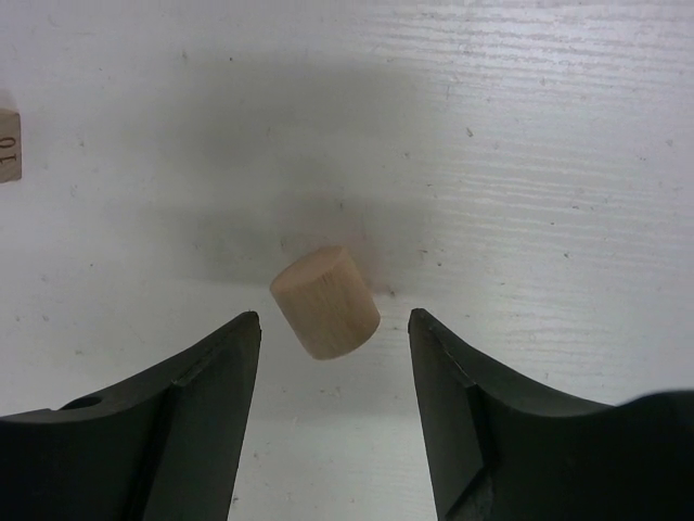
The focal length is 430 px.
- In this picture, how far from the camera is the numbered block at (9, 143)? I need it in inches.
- 5.9 inches.
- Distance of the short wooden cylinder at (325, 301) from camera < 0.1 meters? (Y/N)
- N.
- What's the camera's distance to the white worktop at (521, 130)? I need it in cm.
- 13.8 centimeters.
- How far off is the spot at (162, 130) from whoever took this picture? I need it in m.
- 0.148 meters.
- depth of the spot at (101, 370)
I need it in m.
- 0.190 meters.
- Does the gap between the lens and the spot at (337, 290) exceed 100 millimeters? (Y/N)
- Y.
